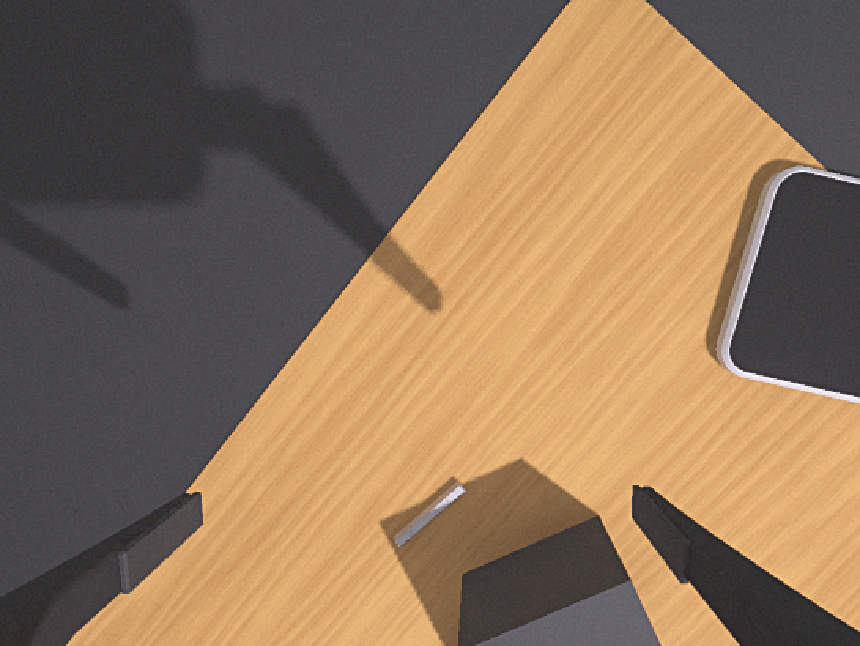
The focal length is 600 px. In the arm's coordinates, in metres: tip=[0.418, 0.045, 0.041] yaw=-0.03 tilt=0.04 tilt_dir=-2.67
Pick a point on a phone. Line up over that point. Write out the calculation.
Phone: at (857, 295)
Going straight down, the gripper lands at: (441, 417)
Offset right in the picture ≈ 0.144 m
Offset up in the picture ≈ 0.043 m
Picture right, in the arm's axes = (cos(yaw), sin(yaw)) = (cos(-0.03), sin(-0.03)) = (1.000, -0.030)
Picture up, in the arm's axes = (-sin(yaw), cos(yaw)) = (0.030, 1.000)
Move = offset right · picture right + offset up · picture up = 0.144 · (1.000, -0.030) + 0.043 · (0.030, 1.000) = (0.145, 0.039) m
Goal = tip + move = (0.418, 0.045) + (0.145, 0.039) = (0.563, 0.084) m
Length of the move = √(0.145² + 0.039²) = 0.150 m
Lined up to begin with (within 0.02 m)? 0.150 ≥ 0.02, so no
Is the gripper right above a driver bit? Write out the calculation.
Driver bit: at (429, 514)
Going straight down, the gripper lands at: (441, 417)
Offset right in the picture ≈ -0.005 m
Offset up in the picture ≈ -0.036 m
Picture right, in the arm's axes = (cos(yaw), sin(yaw)) = (cos(-0.03), sin(-0.03)) = (1.000, -0.030)
Picture up, in the arm's axes = (-sin(yaw), cos(yaw)) = (0.030, 1.000)
Move = offset right · picture right + offset up · picture up = -0.005 · (1.000, -0.030) + (-0.036) · (0.030, 1.000) = (-0.006, -0.036) m
Goal = tip + move = (0.418, 0.045) + (-0.006, -0.036) = (0.412, 0.009) m
Length of the move = √((-0.006)² + (-0.036)²) = 0.036 m
Lined up (within 0.02 m)? 0.036 ≥ 0.02, so no
